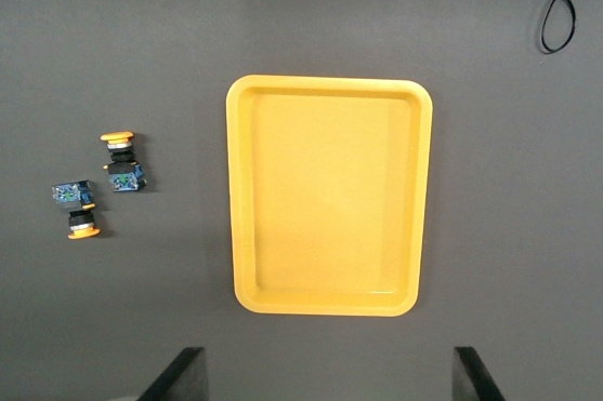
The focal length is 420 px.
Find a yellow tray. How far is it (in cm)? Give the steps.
Location: (327, 206)
Edge pixels: (323, 315), (330, 78)
Size in pixels = √((330 − 323)² + (315 − 78)²) = 237 px
Physical size ≈ 33.9 cm
Distance = focal length × physical size ÷ size in pixels = 420 × 33.9 ÷ 237 = 60.1 cm
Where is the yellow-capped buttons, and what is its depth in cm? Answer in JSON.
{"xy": [77, 209], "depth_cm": 58.9}
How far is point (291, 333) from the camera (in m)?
0.660
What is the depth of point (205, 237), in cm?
61.8
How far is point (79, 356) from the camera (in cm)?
67.0
